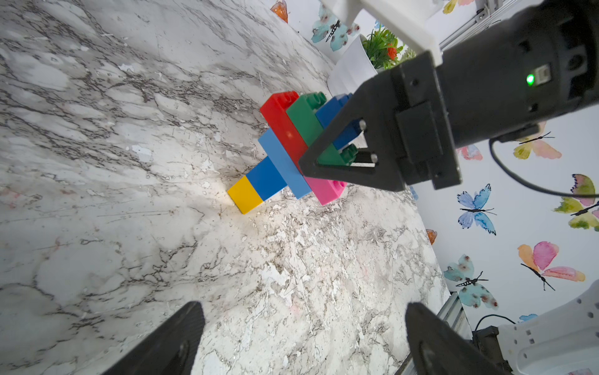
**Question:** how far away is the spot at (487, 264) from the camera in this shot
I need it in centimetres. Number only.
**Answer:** 62.1

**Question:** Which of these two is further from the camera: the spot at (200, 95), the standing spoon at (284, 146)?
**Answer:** spot at (200, 95)

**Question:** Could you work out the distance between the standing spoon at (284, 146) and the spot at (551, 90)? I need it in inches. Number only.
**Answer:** 5.8

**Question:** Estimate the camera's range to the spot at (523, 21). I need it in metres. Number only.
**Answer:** 0.091

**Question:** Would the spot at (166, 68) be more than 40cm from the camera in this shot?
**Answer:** no

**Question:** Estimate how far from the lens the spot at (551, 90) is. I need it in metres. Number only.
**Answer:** 0.089

